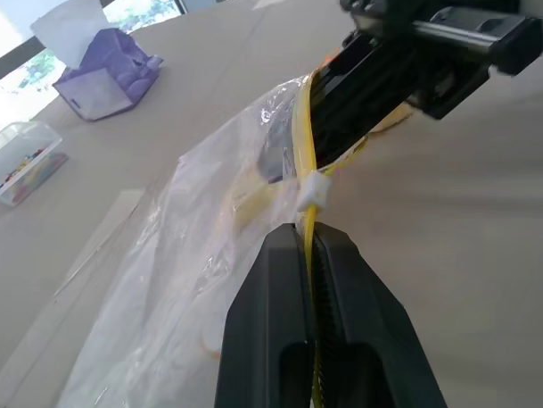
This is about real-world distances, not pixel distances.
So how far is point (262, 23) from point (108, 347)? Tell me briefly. About 45.1 cm apart.
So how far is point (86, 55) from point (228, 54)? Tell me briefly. About 17.8 cm apart.
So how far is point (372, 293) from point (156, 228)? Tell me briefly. About 22.2 cm apart.
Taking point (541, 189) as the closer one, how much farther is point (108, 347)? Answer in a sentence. That's about 3.3 cm.
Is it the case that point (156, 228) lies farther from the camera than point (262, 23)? No
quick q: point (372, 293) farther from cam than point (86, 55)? No
